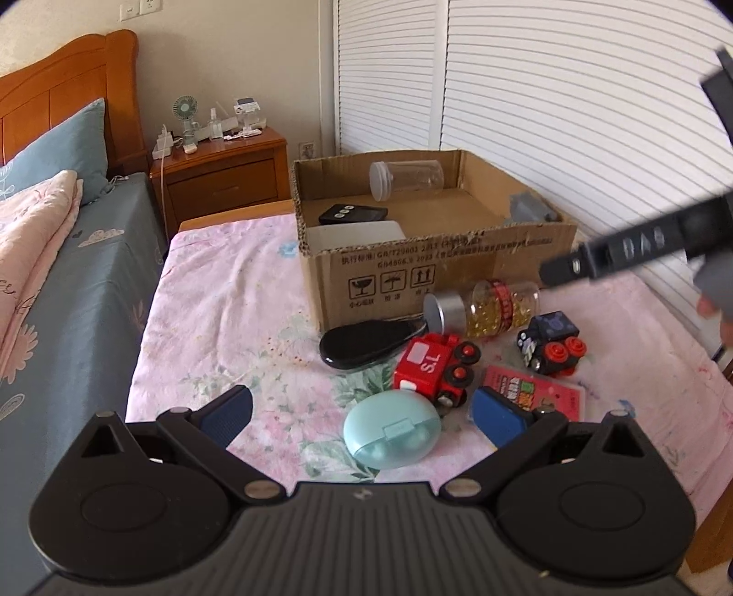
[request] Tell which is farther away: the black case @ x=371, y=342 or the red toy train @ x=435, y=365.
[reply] The black case
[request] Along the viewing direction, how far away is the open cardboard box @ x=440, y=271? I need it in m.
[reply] 0.260 meters
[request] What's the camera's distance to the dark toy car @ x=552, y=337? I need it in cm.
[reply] 23.0 centimeters
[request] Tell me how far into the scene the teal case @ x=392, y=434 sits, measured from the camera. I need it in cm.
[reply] 18.6 centimeters
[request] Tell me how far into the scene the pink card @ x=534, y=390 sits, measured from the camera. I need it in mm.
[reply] 217 millimeters
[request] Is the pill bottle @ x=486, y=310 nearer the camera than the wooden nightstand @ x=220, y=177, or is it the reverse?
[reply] The pill bottle
